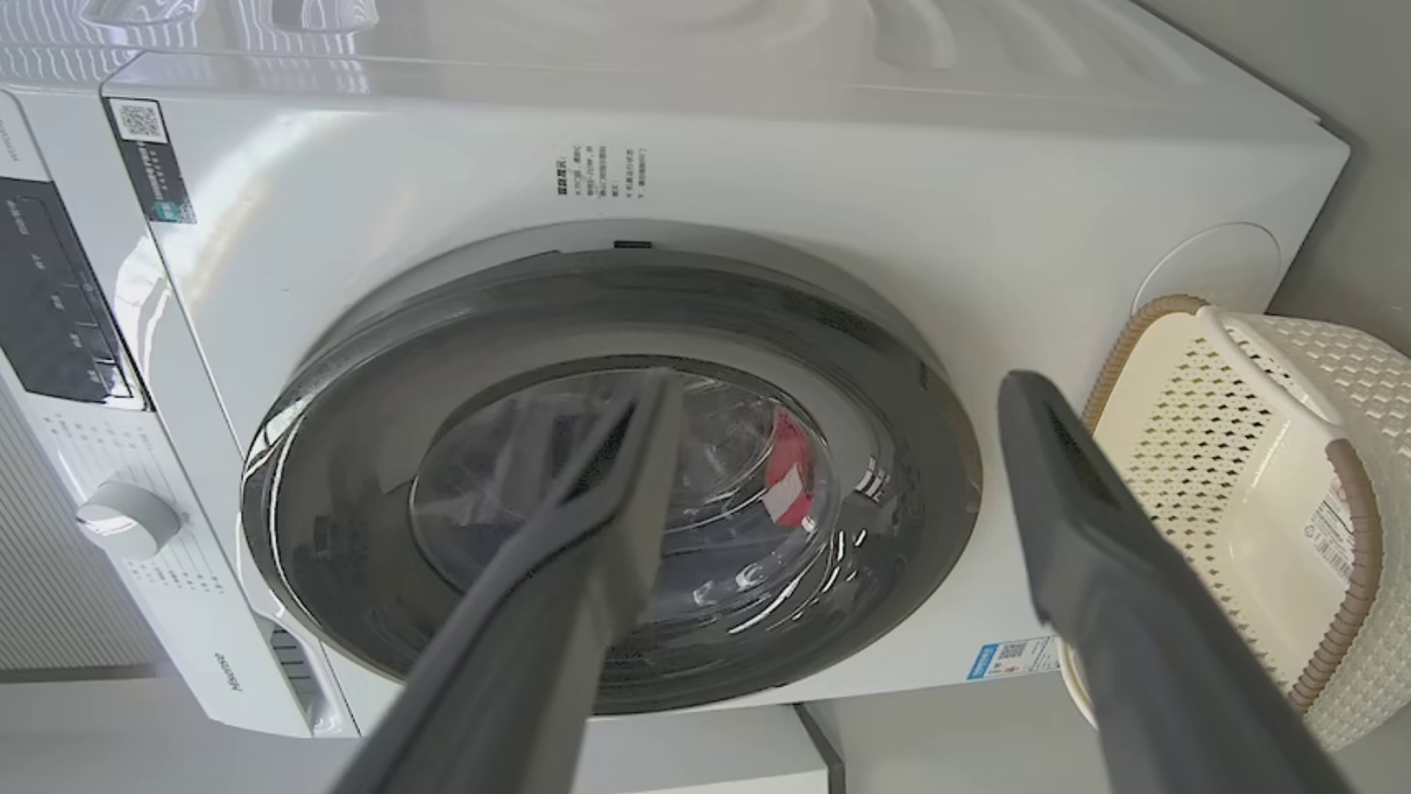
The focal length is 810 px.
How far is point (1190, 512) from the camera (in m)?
0.646
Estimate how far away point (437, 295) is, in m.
0.427
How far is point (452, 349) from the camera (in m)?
0.442
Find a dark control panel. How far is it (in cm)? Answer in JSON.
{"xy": [25, 281], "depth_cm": 43.1}
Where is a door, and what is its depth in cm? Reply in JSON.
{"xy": [915, 461], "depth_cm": 55.6}
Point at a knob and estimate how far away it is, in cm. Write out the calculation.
Pixel: (128, 520)
Edge pixels: (96, 488), (158, 549)
Apparent size = √((158 − 96)² + (549 − 488)²) = 87 px
Real size ≈ 5.5 cm
Depth = focal length × real size / apparent size = 810 × 5.5 / 87 = 51.2 cm
